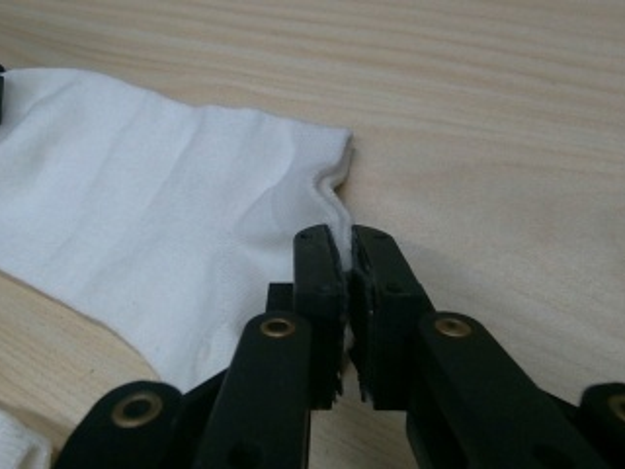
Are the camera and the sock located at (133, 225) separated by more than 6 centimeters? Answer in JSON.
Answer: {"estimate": true}
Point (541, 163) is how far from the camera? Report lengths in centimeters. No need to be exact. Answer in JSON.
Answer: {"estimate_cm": 12}
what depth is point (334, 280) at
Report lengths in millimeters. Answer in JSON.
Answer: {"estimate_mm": 80}
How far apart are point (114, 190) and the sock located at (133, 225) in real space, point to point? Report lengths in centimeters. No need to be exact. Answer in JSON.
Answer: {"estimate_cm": 2}
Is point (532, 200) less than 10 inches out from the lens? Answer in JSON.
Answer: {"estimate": true}
